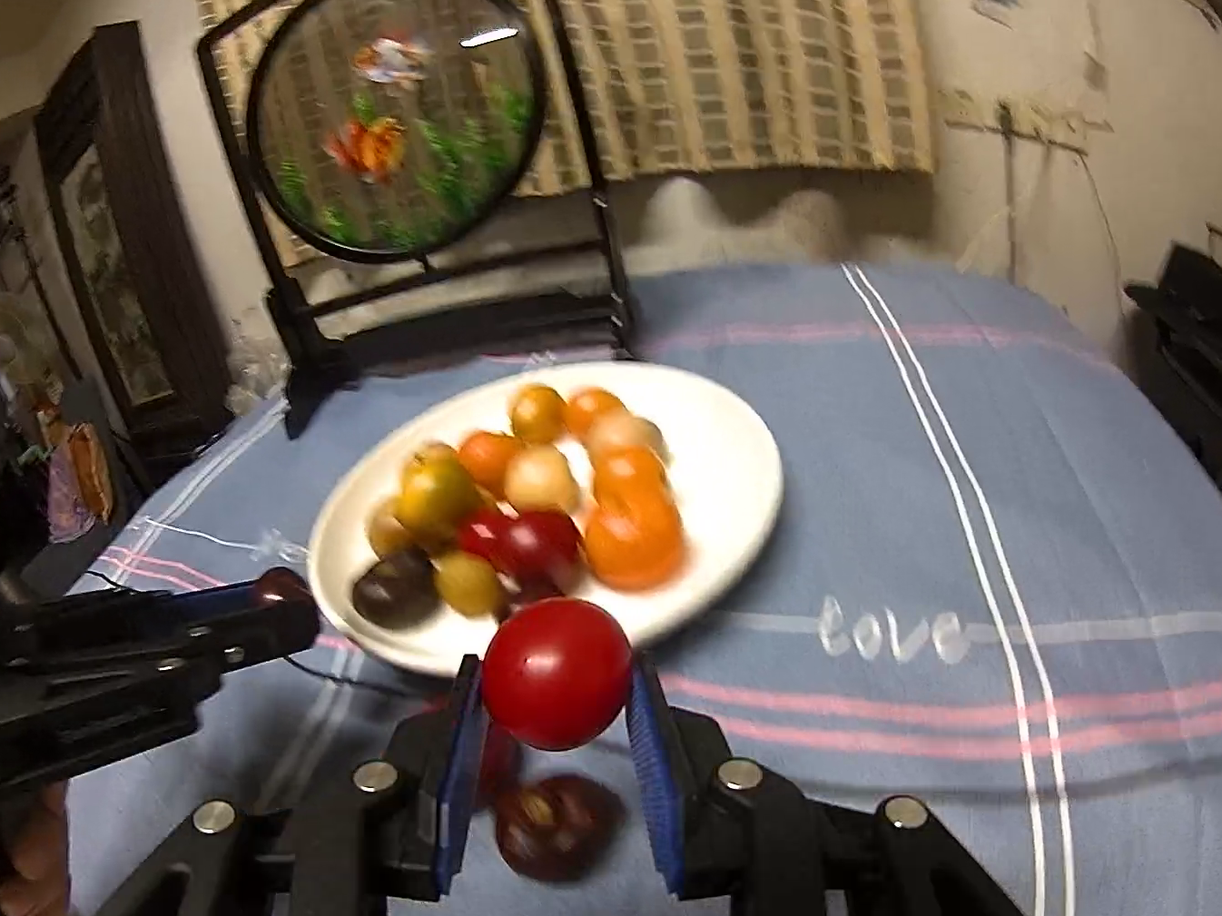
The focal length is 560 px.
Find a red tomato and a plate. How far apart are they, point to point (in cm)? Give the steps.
Red tomato: at (556, 670), depth: about 10.2 cm
Plate: at (736, 428), depth: about 29.4 cm
Gap in the image plane: about 12.8 cm
Depth gap = 29.4 - 10.2 = 19.2 cm
Straight-line distance = sqrt(gap in the image plane^2 + depth gap^2) = sqrt(12.8^2 + 19.2^2) = 23.1 cm
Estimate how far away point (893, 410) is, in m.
0.298
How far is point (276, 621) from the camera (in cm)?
16.8
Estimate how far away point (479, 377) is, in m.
0.491
